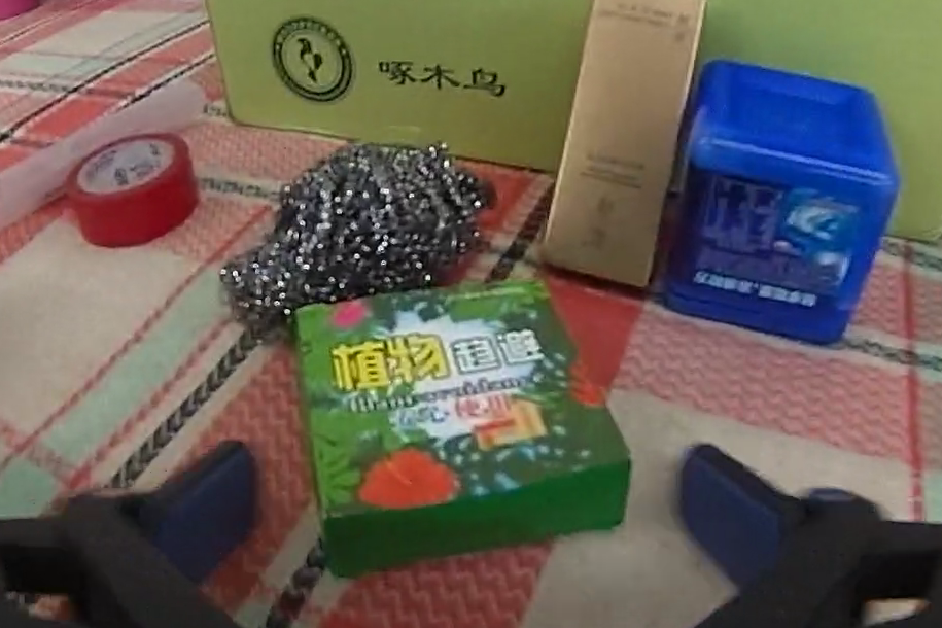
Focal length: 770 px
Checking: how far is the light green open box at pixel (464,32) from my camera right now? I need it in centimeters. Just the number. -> 24.3
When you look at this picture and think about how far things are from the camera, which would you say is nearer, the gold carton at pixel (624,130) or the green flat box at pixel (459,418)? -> green flat box
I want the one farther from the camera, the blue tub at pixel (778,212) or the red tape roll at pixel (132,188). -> red tape roll
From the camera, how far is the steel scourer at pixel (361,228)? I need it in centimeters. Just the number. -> 18.9
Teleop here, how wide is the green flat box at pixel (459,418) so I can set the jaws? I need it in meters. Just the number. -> 0.058
